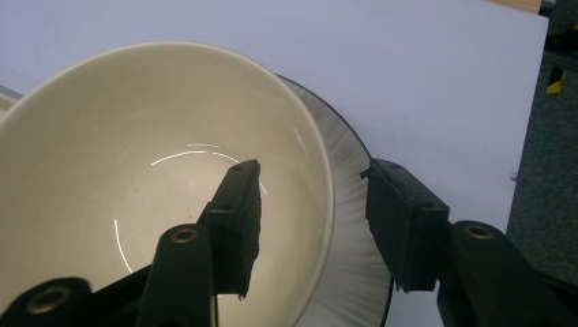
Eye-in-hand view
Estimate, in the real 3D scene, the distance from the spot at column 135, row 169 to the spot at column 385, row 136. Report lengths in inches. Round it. 6 inches
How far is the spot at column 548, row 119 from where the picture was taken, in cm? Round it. 99 centimeters
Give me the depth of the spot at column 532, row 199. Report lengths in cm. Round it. 91 centimeters
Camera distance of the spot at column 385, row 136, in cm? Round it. 18 centimeters
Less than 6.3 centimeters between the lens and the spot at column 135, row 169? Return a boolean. False
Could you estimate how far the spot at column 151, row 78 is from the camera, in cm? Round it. 12 centimeters
